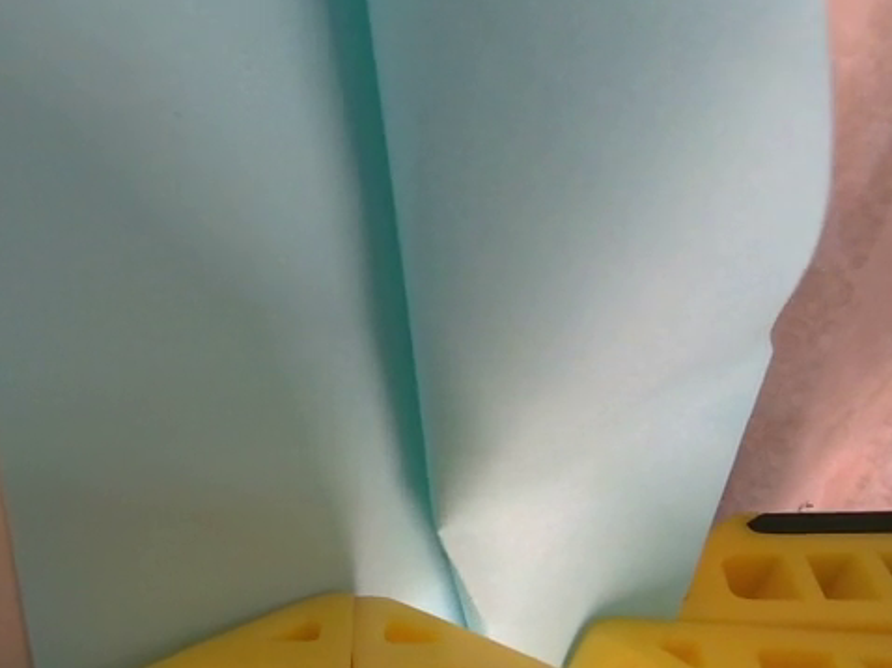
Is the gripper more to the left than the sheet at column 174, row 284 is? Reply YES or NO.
NO
